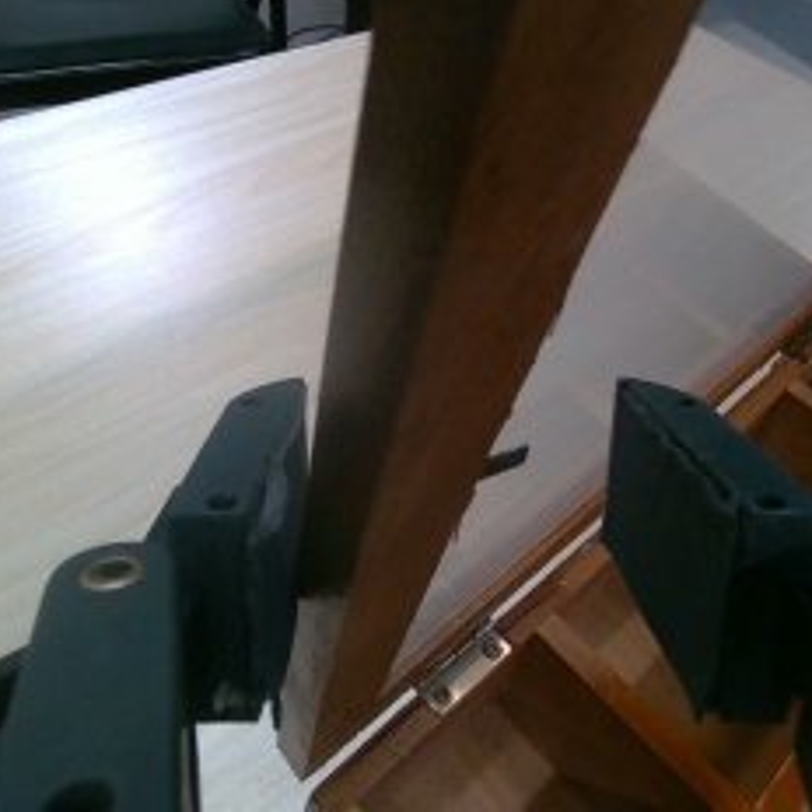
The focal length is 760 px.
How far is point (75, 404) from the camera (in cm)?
26.6
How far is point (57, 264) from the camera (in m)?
0.312
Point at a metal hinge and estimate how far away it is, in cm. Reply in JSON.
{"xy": [481, 656], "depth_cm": 16.9}
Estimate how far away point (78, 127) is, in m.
0.378
